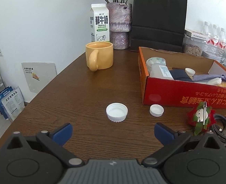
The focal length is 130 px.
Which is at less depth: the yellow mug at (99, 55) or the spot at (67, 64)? The yellow mug at (99, 55)
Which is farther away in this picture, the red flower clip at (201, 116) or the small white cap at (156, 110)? The small white cap
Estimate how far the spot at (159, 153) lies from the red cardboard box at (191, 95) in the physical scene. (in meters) About 0.237 m
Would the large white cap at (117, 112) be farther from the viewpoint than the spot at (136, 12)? No
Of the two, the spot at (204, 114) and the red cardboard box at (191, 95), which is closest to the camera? The spot at (204, 114)
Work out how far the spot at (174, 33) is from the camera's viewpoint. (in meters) About 0.512 m
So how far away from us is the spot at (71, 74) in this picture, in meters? About 0.402 m
